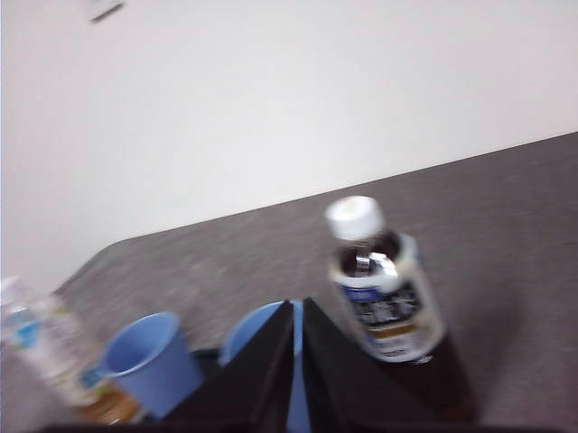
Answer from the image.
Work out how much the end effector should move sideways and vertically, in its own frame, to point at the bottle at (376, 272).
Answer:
Right 4.9 centimetres, down 5.4 centimetres
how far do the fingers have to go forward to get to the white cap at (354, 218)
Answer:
13.3 centimetres
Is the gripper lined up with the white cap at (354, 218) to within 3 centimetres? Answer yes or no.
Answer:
No
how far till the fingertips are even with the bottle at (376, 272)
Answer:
12.1 centimetres
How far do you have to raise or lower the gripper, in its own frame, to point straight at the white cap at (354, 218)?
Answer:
Down 2.2 centimetres
